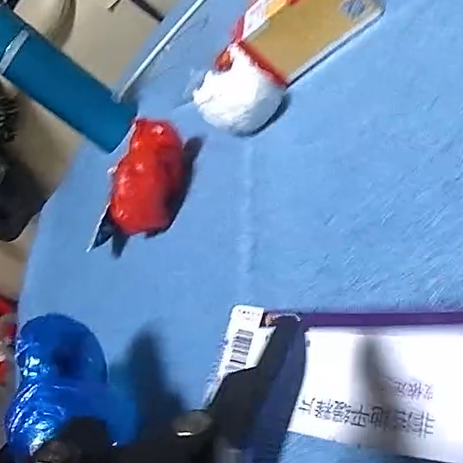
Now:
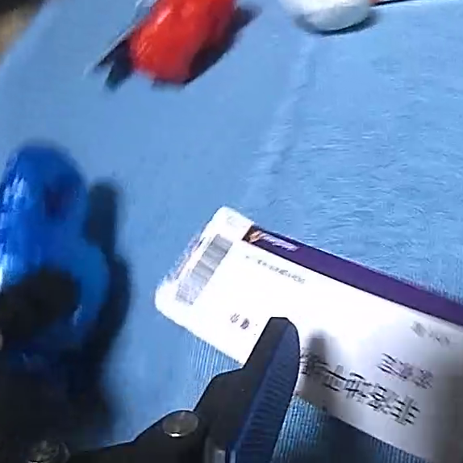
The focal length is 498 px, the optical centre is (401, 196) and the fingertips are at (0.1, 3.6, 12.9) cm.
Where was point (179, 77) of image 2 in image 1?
[162, 223]
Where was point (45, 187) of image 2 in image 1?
[53, 354]
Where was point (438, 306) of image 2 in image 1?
[404, 317]
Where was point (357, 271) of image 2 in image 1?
[338, 316]
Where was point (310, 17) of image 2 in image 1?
[236, 125]
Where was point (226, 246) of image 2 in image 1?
[248, 336]
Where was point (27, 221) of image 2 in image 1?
[46, 386]
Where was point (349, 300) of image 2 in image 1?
[344, 342]
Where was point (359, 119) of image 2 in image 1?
[302, 192]
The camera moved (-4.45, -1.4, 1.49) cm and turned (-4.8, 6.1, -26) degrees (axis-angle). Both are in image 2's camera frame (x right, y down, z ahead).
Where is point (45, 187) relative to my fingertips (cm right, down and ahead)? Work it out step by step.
In image 1: (53, 354)
Lens distortion: too large to triangulate
Depth ≈ 16.6 cm
Right of the camera ≈ -14.6 cm
Down from the camera ≈ -0.4 cm
From the fingertips = (right, down, depth) - fingertips = (-14.6, -0.4, 16.6) - (0.1, 3.6, 12.9) = (-14.7, -4.0, 3.7) cm
If I closed now, would that point be between the fingertips? no
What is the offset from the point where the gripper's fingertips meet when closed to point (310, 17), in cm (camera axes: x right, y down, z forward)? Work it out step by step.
In image 1: (236, 125)
Lens distortion: noticeable, but triangulation still works here
Corrected for the turn = (236, 125) rotated by (4.8, -6.1, 26) degrees = (234, -2)
Disparity in x = 234 - 310 = -76 px
Pixels from centre = 234 - 401 = -167 px
Depth = (focal length × move right - pixels from centre × move ahead) / disparity = (498 × (-4.45) - (-167) × 1.49) / (-76) = (-2216.1 - (-248.83)) / (-76) = -1967.27 / (-76) = 25.9 cm
Right of the camera ≈ -5.0 cm
Down from the camera ≈ -9.9 cm
From the fingertips = (right, down, depth) - fingertips = (-5.0, -9.9, 25.9) - (0.1, 3.6, 12.9) = (-5.1, -13.5, 13.0) cm
If I closed now, would that point be between the fingertips? no
